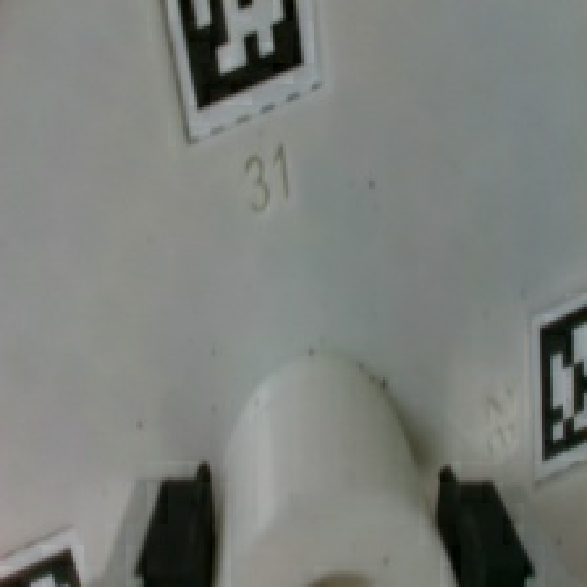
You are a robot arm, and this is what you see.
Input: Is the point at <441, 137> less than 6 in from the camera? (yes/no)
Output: Yes.
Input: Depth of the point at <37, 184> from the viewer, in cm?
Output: 8.9 cm.
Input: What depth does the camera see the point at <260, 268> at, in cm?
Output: 8.0 cm.
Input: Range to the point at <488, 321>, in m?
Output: 0.106 m.
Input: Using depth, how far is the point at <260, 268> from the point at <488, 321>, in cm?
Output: 6.2 cm.
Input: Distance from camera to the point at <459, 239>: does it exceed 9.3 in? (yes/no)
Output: No.
